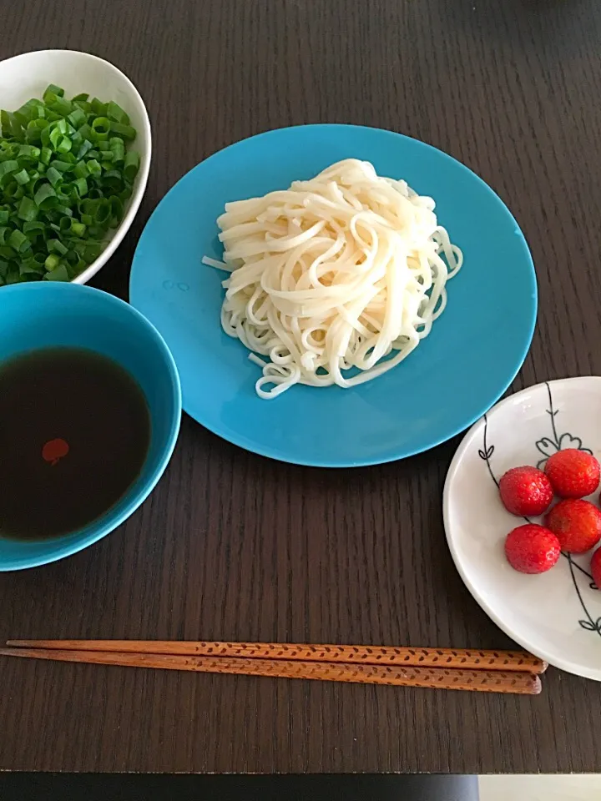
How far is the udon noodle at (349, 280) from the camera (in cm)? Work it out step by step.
Edge pixels: (220, 323), (449, 236)
Actual size ≈ 12.3 cm
Apparent size = sqrt((449 - 220)^2 + (323 - 236)^2) = 245 px
Focal length ≈ 750 px
Distance from the camera = focal length * actual size / apparent size = 750 * 12.3 / 245 = 37.7 cm
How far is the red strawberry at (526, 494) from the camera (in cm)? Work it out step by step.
Edge pixels: (498, 491), (553, 491)
Actual size ≈ 2.4 cm
Apparent size = 553 - 498 = 55 px
Distance from the camera = focal length * actual size / apparent size = 750 * 2.4 / 55 = 32.7 cm
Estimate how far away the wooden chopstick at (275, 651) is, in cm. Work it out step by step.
Edge pixels: (6, 644), (544, 661)
Actual size ≈ 22.5 cm
Apparent size = sqrt((544 - 6)^2 + (661 - 644)^2) = 538 px
Distance from the camera = focal length * actual size / apparent size = 750 * 22.5 / 538 = 31.4 cm
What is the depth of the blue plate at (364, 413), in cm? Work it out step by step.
Edge pixels: (128, 296), (538, 296)
Actual size ≈ 20.4 cm
Apparent size = 538 - 128 = 410 px
Distance from the camera = focal length * actual size / apparent size = 750 * 20.4 / 410 = 37.3 cm
